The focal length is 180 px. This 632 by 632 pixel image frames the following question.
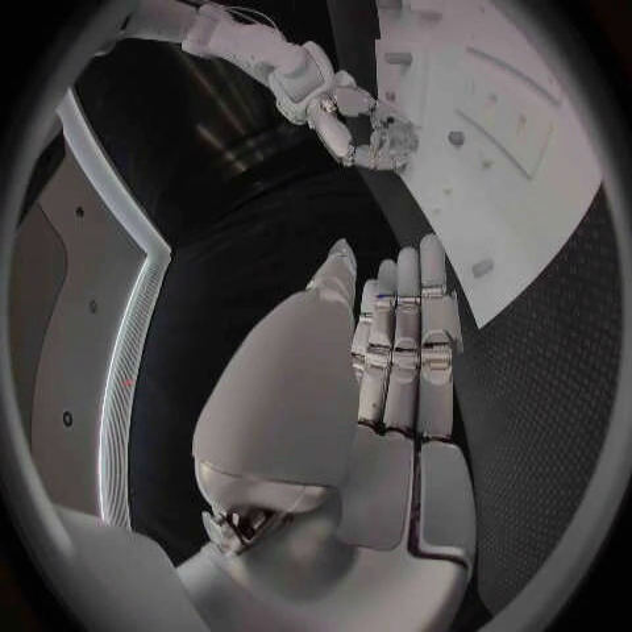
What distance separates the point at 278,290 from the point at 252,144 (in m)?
1.05

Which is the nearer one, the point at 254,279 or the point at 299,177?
the point at 254,279

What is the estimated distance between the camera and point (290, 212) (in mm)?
1279

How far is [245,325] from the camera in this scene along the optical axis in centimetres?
93.3

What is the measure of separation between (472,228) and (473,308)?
3.37 inches

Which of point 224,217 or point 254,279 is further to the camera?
point 224,217

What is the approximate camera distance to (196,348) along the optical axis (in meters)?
0.95

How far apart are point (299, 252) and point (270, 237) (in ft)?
0.97

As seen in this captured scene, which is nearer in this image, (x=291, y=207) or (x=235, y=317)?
(x=235, y=317)

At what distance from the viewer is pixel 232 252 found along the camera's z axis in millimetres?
1251

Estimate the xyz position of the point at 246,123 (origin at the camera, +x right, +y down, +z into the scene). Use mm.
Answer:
(-536, -1157, 973)

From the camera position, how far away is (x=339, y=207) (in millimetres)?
1178

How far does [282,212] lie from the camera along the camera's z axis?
130.8cm

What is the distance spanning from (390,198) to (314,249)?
701mm

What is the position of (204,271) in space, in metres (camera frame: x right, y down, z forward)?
(-0.916, -0.288, 1.250)

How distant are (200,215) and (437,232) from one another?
2.04 meters

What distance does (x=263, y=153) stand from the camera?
1.22 meters

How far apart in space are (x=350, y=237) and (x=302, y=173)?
841 millimetres

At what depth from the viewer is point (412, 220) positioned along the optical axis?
0.31 m

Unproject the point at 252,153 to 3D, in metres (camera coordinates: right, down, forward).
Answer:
(-0.554, -1.088, 1.194)

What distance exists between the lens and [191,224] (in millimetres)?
1541
